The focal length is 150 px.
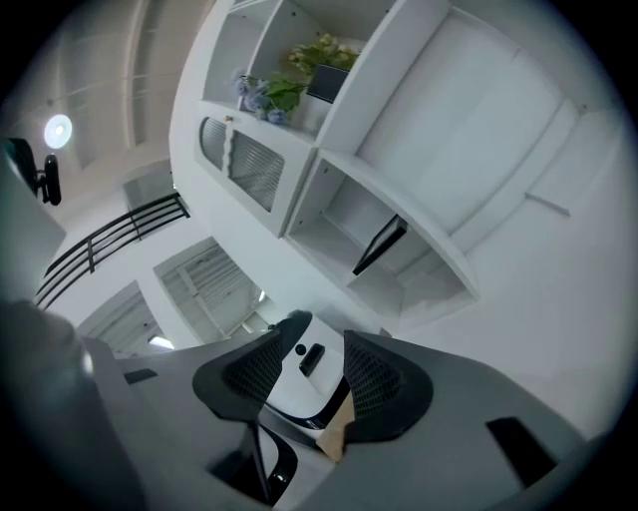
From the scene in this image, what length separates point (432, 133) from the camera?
0.30m

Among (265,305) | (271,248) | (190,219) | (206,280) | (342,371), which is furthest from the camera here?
(265,305)

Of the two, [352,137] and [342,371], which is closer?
[352,137]

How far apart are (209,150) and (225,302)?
365.7cm

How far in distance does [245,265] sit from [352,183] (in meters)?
1.30

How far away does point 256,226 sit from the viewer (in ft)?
3.20

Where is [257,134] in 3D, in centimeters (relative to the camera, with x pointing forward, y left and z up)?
(32.4, 16.2, 32.7)

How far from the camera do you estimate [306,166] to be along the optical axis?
12.38 inches

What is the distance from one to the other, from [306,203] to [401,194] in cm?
26.7

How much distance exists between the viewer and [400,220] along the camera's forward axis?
28.5 centimetres

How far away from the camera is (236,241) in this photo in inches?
49.76

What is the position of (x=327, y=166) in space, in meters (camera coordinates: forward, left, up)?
(0.345, -0.024, 0.225)

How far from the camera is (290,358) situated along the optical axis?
595 millimetres

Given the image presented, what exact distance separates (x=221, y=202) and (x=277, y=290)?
89.9cm

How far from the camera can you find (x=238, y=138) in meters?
0.37

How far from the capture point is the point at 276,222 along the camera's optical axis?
0.45 m

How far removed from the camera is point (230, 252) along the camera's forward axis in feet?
4.83

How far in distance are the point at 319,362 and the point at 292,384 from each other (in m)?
0.16

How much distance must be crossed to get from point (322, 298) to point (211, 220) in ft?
4.58

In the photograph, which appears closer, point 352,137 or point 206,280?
point 352,137

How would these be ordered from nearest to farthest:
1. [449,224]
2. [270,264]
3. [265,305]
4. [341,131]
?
[341,131], [449,224], [270,264], [265,305]

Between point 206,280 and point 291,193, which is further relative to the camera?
point 206,280

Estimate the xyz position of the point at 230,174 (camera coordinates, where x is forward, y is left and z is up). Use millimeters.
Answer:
(469, 322, 300)
